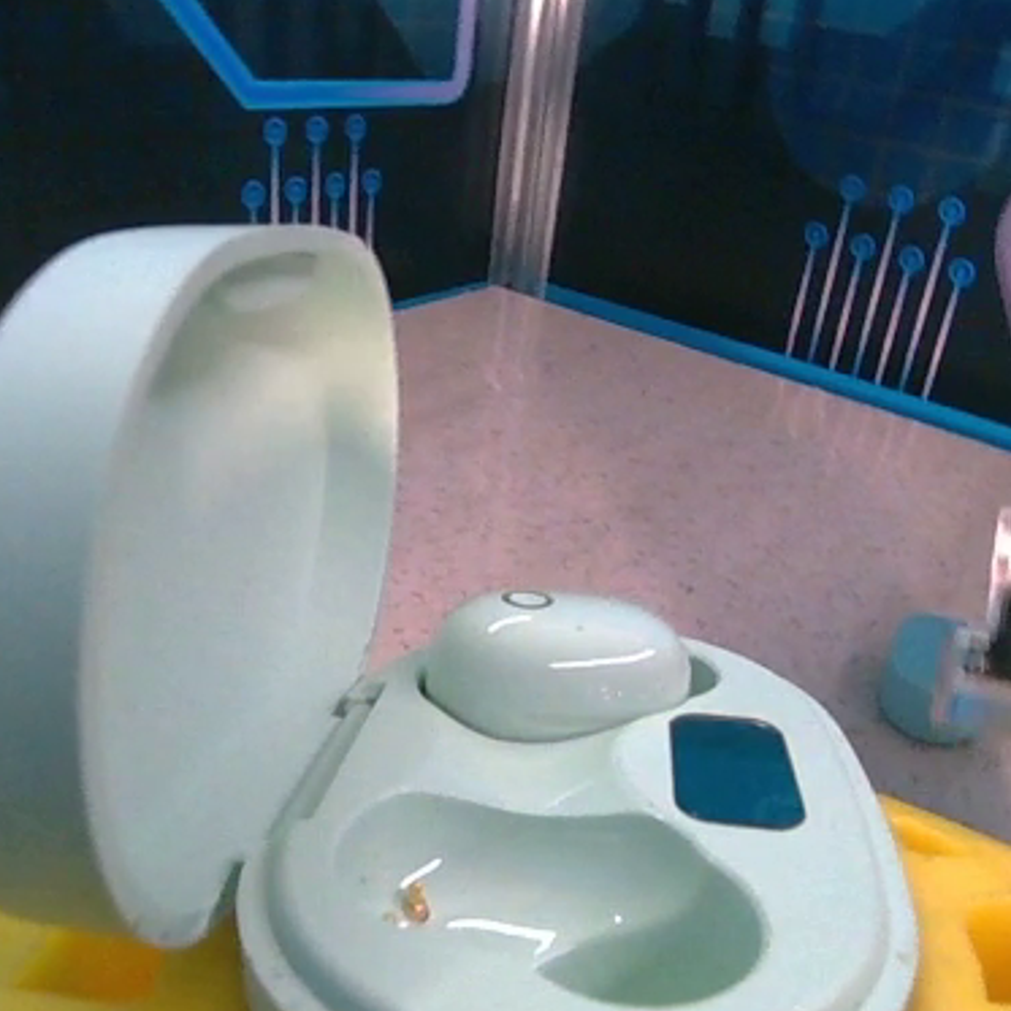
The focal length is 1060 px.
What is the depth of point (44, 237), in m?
0.575
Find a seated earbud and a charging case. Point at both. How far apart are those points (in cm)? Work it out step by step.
Seated earbud: pixel (527, 668), depth ~ 7.5 cm
Charging case: pixel (649, 917), depth ~ 6.0 cm
Difference in the image plane ~ 1.3 cm
Depth difference = 7.5 - 6.0 = 1.5 cm
Straight-line distance = sqrt(difference in the image plane**2 + depth difference**2) = sqrt(1.3**2 + 1.5**2) = 2.0 cm
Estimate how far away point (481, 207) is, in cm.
88.5
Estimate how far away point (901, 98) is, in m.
0.730
